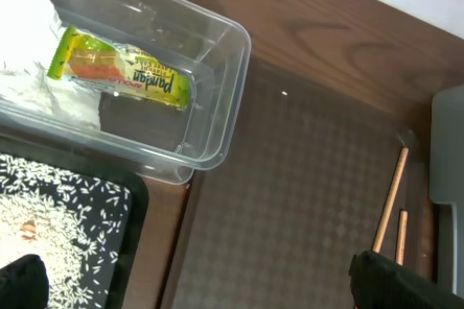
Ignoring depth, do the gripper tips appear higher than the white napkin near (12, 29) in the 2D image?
no
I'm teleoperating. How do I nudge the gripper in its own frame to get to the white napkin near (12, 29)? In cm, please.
16.4 to the left, 3.8 up, 24.5 forward
